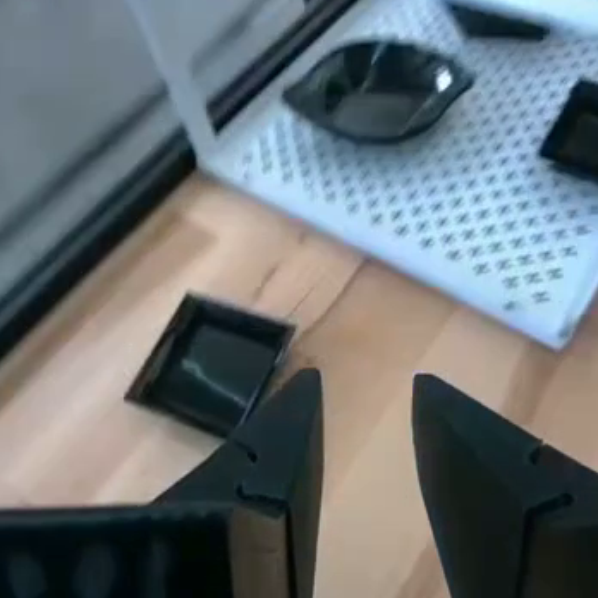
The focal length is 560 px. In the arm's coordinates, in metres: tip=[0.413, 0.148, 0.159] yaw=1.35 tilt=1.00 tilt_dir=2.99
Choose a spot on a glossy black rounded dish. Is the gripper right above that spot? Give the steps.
Glossy black rounded dish: pixel (382, 86)
Where the gripper would land: (383, 559)
Gap right in the image ≈ 0.016 m
Gap up in the image ≈ 0.247 m
Image right, in the arm's axes = (cos(yaw), sin(yaw)) = (cos(1.35), sin(1.35)) = (0.219, 0.976)
Image up, in the arm's axes = (-sin(yaw), cos(yaw)) = (-0.976, 0.219)
Move = gap right · image right + gap up · image up = 0.016 · (0.219, 0.976) + 0.247 · (-0.976, 0.219) = (-0.238, 0.070) m
Target = tip + move = (0.413, 0.148) + (-0.238, 0.070) = (0.175, 0.218) m
Length of the move = √((-0.238)² + 0.070²) = 0.248 m
Lined up (within 0.02 m)? 0.248 ≥ 0.02, so no
